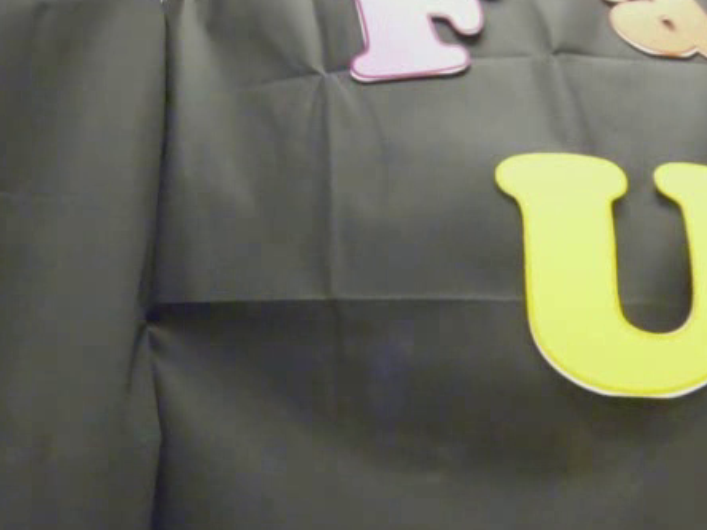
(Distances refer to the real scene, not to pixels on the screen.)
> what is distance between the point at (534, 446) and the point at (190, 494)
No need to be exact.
approximately 0.49 m
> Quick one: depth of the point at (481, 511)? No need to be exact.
approximately 0.54 m
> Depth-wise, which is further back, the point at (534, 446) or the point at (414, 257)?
the point at (414, 257)
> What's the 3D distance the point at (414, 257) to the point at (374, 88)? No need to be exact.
approximately 0.31 m
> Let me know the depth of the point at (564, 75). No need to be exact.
approximately 0.65 m
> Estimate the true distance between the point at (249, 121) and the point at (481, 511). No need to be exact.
approximately 0.73 m
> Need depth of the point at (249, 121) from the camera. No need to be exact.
approximately 0.80 m
